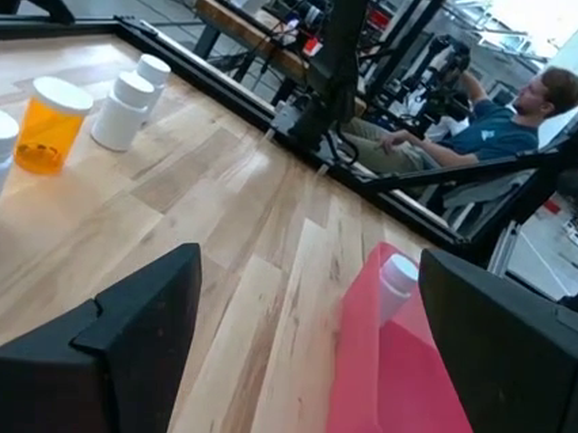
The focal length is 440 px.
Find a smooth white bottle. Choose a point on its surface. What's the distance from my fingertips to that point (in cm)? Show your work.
Where the fingertips would meet: pixel (317, 270), depth ≈ 11.0 cm
Smooth white bottle: pixel (399, 273), depth ≈ 40.8 cm
Ahead = object depth - fingertip depth = 40.8 - 11.0 = 29.8 cm
Right of the fingertips ≈ 10.4 cm
Down from the fingertips ≈ 5.5 cm
Straight-line distance = √(ahead² + right² + down²) = √(29.8² + 10.4² + 5.5²) = 32.0 cm
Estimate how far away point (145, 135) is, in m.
0.50
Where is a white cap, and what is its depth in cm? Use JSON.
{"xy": [64, 97], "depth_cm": 33.2}
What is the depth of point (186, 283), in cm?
9.3
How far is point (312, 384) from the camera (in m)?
0.33
